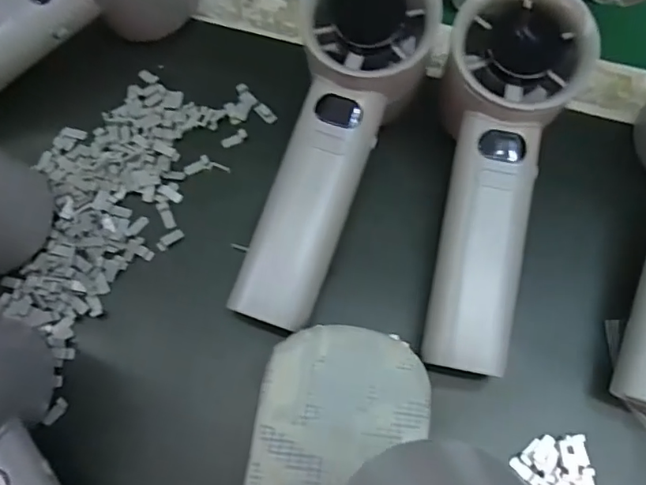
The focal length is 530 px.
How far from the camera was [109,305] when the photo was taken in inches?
9.34

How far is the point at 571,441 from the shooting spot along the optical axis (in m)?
0.208

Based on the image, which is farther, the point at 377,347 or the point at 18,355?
the point at 18,355

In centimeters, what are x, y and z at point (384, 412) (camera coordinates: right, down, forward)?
(2.2, 6.0, 18.5)

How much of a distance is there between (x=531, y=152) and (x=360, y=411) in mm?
127

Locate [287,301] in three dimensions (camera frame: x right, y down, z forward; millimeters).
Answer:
(-14, 24, 216)

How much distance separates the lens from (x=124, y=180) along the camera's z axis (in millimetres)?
252

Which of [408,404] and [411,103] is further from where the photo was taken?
[411,103]

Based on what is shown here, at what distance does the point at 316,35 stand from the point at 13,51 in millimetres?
138

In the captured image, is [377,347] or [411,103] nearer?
[377,347]

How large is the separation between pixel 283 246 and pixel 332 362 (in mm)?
53

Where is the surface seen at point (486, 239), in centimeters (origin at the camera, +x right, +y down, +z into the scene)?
(6.7, -0.1, 21.4)

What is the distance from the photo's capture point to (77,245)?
0.242 meters

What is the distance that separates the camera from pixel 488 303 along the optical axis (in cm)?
21.0

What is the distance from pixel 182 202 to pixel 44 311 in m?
0.074

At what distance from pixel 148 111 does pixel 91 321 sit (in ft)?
0.345

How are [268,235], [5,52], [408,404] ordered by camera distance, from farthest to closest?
[5,52] → [268,235] → [408,404]

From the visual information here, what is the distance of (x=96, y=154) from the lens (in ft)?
0.848

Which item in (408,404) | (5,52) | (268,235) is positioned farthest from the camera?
(5,52)

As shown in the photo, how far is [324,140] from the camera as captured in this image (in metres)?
0.223

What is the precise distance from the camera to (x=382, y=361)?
0.195 meters

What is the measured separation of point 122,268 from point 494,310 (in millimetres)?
161

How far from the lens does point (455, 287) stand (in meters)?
0.213
